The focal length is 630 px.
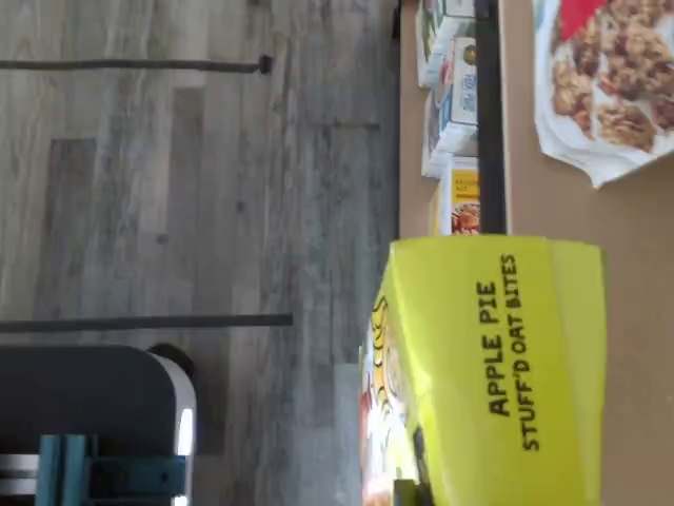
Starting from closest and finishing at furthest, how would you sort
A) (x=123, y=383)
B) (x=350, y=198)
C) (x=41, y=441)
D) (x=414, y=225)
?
1. (x=41, y=441)
2. (x=123, y=383)
3. (x=414, y=225)
4. (x=350, y=198)

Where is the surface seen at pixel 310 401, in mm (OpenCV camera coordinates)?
(-58, 219, 1021)

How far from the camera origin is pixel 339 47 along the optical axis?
1171mm

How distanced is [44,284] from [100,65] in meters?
0.409

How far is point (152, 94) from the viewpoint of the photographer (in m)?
1.150

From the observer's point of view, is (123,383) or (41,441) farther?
(123,383)

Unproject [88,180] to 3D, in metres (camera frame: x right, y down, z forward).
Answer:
(-0.447, -0.146, 1.110)

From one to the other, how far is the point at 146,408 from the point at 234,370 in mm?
344

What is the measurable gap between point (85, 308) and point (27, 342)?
10.4cm

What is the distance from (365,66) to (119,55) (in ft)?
1.480

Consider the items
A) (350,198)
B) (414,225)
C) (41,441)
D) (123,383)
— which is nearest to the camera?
(41,441)

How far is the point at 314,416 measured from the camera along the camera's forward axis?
3.333 ft

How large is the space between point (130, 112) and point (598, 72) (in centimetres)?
100.6

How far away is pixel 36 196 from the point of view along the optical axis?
3.620 ft

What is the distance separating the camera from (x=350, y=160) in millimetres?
1119

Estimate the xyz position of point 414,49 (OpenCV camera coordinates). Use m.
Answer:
(0.116, -0.364, 1.078)

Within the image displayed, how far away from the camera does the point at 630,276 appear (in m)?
0.334

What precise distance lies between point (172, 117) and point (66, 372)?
581mm

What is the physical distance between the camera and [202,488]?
990 millimetres

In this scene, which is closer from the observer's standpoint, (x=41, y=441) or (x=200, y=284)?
(x=41, y=441)

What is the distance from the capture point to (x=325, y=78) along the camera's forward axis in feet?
3.796

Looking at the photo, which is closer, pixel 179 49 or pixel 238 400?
pixel 238 400

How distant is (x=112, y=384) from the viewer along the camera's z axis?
697 mm
